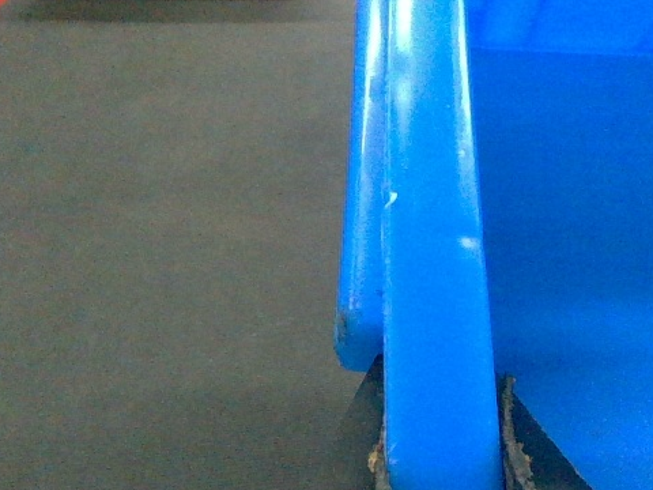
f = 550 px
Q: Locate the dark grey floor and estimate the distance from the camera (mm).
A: 135,266, 478 mm
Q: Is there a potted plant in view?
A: Nope.
